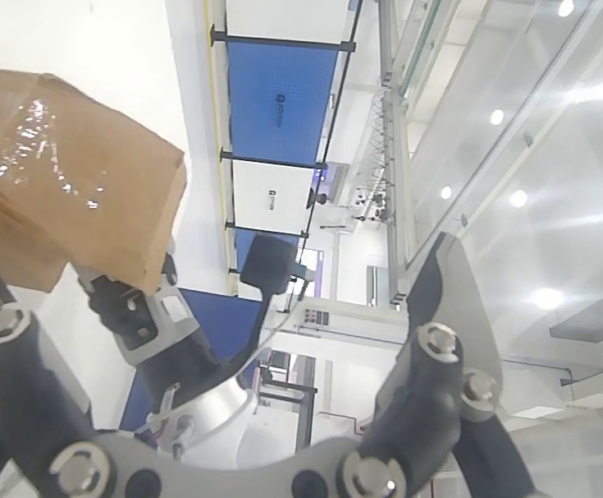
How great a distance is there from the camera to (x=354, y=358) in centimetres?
635.8

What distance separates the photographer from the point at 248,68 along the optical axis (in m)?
3.267

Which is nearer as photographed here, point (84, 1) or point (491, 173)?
point (84, 1)

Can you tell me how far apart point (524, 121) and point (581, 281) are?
2.026 m

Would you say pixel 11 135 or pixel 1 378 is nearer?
pixel 1 378

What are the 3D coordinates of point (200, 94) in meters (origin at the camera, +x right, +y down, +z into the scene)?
(-0.824, -1.286, 3.103)

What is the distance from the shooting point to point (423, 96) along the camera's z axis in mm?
6598

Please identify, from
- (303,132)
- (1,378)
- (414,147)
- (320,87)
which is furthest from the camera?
(414,147)

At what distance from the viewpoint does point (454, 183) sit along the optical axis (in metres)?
6.297

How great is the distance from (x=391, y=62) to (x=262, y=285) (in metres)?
6.601

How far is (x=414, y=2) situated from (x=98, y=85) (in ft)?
20.535

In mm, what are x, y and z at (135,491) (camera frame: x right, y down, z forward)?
(-25, 38, 59)

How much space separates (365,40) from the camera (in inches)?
231.52

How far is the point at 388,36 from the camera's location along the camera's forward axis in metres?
5.822

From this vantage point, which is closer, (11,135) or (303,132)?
(11,135)

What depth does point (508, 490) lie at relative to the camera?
0.080m

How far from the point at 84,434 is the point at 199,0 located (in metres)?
3.265

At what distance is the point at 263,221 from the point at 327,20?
2628 mm

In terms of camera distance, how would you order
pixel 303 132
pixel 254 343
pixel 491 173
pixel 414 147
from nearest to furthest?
pixel 254 343, pixel 303 132, pixel 491 173, pixel 414 147

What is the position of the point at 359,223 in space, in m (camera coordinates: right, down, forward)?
(1.022, -0.470, 7.293)

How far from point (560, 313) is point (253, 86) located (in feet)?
16.079

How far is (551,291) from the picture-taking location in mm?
5622

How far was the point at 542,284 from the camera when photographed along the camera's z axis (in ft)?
18.724
